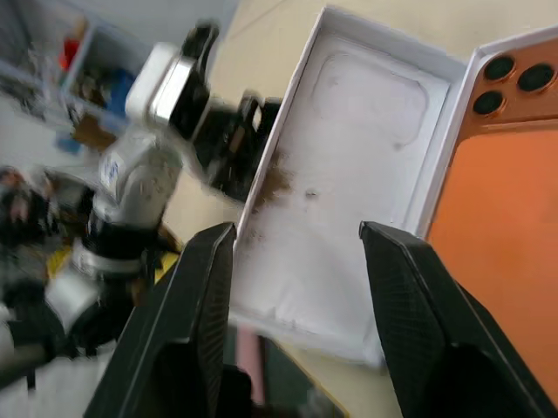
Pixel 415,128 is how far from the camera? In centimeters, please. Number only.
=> 20.7
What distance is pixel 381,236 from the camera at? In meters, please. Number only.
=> 0.087
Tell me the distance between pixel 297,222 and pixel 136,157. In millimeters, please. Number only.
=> 159
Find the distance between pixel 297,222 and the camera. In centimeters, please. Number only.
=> 19.7
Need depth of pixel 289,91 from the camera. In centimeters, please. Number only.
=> 19.4
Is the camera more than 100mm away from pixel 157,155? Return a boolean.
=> true
